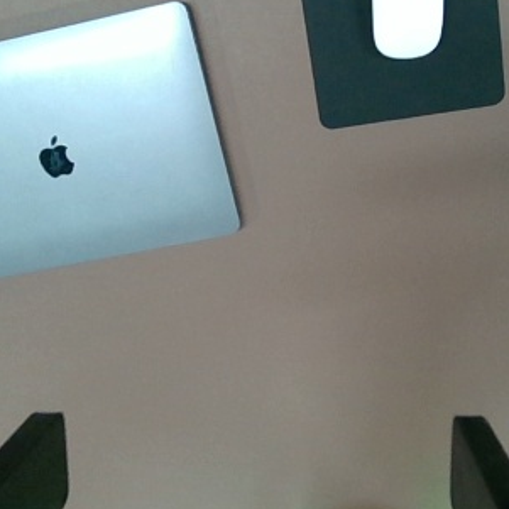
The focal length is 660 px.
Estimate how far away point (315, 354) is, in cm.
66.0
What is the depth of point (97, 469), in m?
0.708
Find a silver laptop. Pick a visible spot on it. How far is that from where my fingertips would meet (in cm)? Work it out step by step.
Where the fingertips would meet: at (258, 449), depth ≈ 16.4 cm
Silver laptop: at (54, 147), depth ≈ 59.5 cm
Forward = object depth - fingertip depth = 59.5 - 16.4 = 43.1 cm
Right of the fingertips ≈ -21.2 cm
Down from the fingertips ≈ -11.1 cm
Distance = √(forward² + right² + down²) = √(43.1² + (-21.2)² + (-11.1)²) = 49.3 cm
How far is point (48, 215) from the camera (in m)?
0.616
